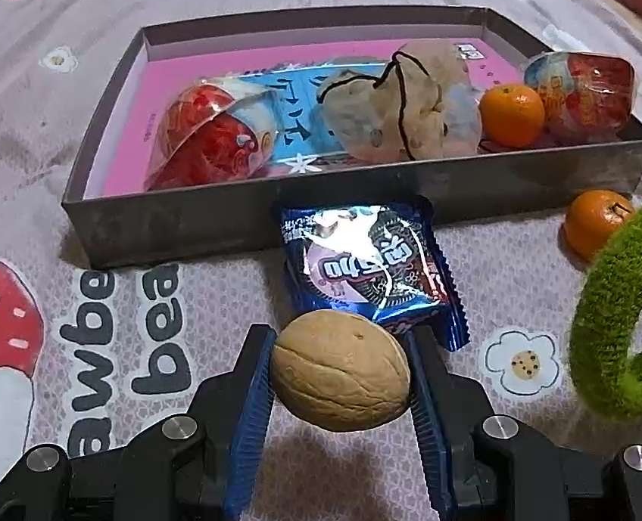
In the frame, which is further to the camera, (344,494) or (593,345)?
(344,494)

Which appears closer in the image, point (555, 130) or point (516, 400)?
point (516, 400)

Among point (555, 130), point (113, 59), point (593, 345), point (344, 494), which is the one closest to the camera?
point (593, 345)

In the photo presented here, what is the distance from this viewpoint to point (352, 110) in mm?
220

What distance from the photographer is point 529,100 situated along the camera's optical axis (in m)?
0.227

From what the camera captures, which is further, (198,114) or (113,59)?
(113,59)

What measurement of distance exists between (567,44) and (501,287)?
0.327 m

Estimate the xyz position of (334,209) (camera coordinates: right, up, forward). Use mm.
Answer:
(5, 19, 179)

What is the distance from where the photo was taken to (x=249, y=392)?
0.094 m

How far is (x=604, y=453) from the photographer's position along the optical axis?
5.41 inches

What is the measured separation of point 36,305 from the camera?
0.171 meters

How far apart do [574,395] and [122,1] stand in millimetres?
523

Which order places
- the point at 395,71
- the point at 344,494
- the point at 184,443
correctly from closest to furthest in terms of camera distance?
the point at 184,443, the point at 344,494, the point at 395,71

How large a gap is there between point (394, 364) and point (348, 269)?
0.067 m

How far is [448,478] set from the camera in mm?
73

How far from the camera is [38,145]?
261 mm

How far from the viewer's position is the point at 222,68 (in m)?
0.322

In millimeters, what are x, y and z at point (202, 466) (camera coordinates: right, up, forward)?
(-21, -37, 76)

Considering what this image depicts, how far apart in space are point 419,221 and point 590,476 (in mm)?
131

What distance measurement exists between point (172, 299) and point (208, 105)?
0.268 ft

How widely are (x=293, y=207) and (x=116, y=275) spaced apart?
0.082 metres

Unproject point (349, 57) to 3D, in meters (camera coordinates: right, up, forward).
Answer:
(0.021, 0.153, 0.329)

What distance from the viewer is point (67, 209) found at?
17.3 centimetres
